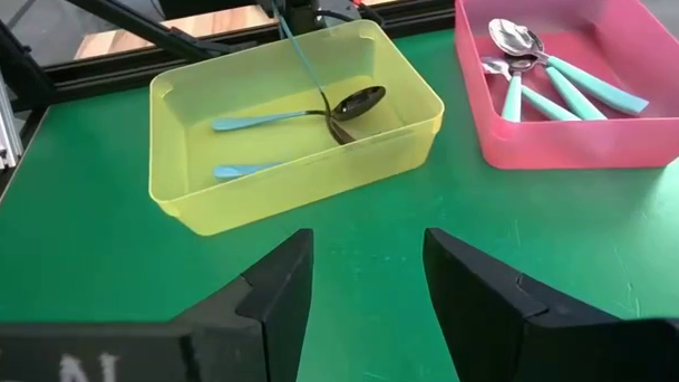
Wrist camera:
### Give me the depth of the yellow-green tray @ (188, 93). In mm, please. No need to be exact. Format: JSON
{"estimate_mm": 396}

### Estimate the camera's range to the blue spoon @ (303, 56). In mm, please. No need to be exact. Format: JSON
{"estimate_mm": 405}

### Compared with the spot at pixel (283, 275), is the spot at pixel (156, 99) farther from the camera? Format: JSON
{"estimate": true}

